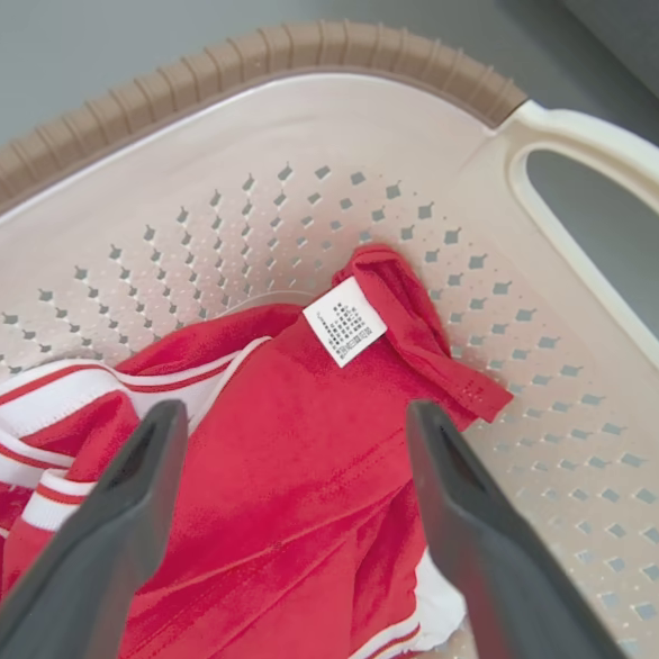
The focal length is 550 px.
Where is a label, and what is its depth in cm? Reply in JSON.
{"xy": [345, 323], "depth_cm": 18.6}
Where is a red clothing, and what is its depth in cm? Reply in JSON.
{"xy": [279, 539], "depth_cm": 17.5}
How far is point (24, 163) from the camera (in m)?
0.123
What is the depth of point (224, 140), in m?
0.154
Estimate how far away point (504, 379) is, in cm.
19.9
